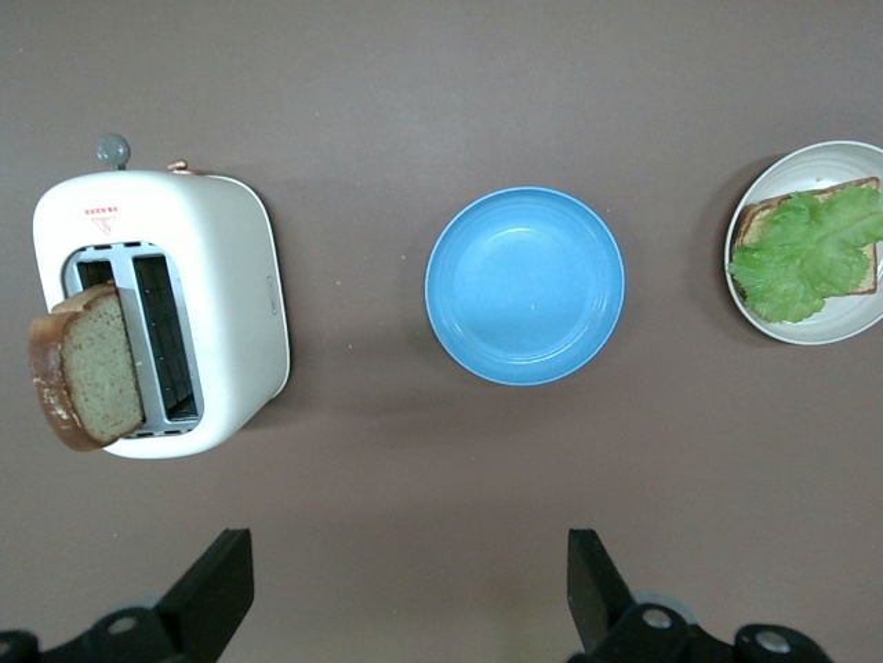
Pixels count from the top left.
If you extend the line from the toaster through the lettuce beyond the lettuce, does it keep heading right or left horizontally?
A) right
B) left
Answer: A
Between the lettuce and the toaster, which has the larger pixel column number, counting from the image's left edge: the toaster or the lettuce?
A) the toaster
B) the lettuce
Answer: B
